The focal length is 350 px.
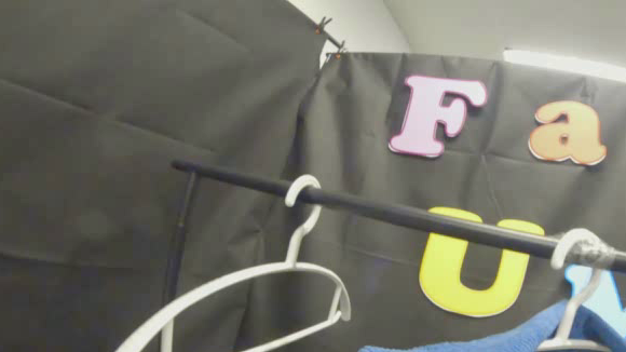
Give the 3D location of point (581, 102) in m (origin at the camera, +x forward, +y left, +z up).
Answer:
(0.783, -0.784, 0.279)

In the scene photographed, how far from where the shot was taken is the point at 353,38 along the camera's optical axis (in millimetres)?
1619

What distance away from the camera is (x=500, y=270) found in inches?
29.91

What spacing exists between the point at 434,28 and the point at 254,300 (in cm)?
221.0

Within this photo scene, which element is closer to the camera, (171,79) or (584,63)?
(171,79)

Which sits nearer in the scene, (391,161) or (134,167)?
(134,167)

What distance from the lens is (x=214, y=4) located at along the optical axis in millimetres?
948

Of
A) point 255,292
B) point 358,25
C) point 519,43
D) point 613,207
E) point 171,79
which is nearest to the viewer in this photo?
point 613,207

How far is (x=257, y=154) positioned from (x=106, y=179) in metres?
0.493

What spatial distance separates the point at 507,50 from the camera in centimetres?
209.7

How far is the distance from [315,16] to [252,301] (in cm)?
130.6

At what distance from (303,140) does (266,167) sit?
0.533ft

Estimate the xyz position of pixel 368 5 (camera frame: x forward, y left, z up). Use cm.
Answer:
(174.8, -27.0, 111.8)

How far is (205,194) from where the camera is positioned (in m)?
0.970

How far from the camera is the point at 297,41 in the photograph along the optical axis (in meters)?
1.217

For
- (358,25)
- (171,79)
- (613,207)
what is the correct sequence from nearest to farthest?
1. (613,207)
2. (171,79)
3. (358,25)

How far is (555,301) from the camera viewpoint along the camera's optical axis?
656 millimetres

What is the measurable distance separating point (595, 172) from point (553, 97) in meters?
0.294

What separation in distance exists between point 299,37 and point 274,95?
0.306 metres

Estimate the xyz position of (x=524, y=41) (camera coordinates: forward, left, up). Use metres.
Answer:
(1.947, -1.432, 1.141)

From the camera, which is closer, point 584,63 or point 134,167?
point 134,167

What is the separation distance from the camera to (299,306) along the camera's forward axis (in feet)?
3.160

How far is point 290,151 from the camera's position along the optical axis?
3.887 feet
